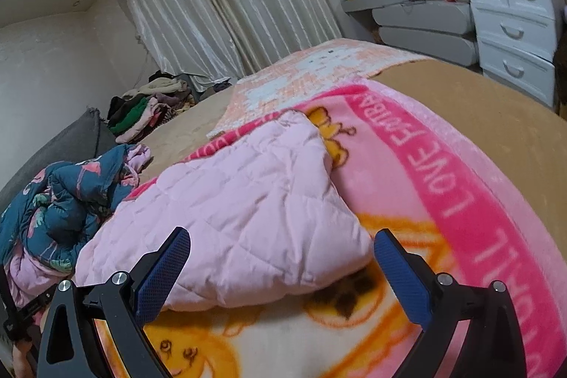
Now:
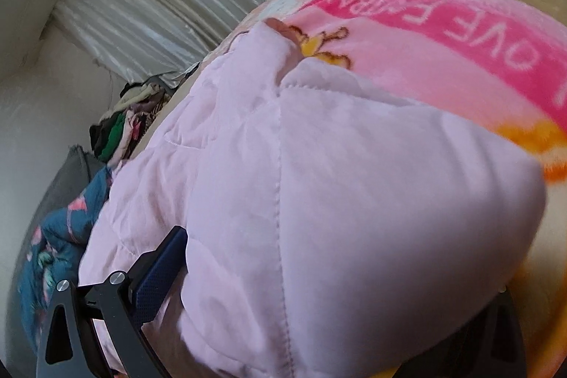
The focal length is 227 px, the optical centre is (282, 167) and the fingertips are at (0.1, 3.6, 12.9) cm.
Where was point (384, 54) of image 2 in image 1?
[368, 159]
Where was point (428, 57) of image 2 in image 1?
[389, 170]
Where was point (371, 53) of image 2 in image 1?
[361, 154]
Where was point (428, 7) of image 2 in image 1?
[408, 134]
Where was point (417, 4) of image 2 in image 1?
[405, 128]
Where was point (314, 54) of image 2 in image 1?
[330, 139]
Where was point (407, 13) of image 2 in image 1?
[395, 134]
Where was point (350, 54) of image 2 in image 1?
[350, 150]
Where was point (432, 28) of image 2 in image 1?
[402, 151]
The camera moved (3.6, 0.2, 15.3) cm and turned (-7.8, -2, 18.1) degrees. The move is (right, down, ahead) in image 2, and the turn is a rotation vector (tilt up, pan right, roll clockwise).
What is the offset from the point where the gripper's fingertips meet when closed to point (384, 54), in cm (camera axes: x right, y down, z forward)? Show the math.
In image 1: (368, 159)
Lens distortion: too large to triangulate
Estimated depth ≈ 17.1 cm
Right of the camera ≈ 9.3 cm
Down from the camera ≈ -10.1 cm
From the fingertips = (right, down, depth) - fingertips = (9.3, -10.1, 17.1) - (0.1, 3.6, 12.9) = (9.2, -13.7, 4.2) cm
Would the fingertips close on that exact spot? no
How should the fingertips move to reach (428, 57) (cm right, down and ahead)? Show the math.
In image 1: (389, 170)
Lens distortion: too large to triangulate
Estimated depth ≈ 13.5 cm
Right of the camera ≈ 11.4 cm
Down from the camera ≈ -8.6 cm
From the fingertips = (right, down, depth) - fingertips = (11.4, -8.6, 13.5) - (0.1, 3.6, 12.9) = (11.3, -12.2, 0.6) cm
Would the fingertips close on that exact spot? no
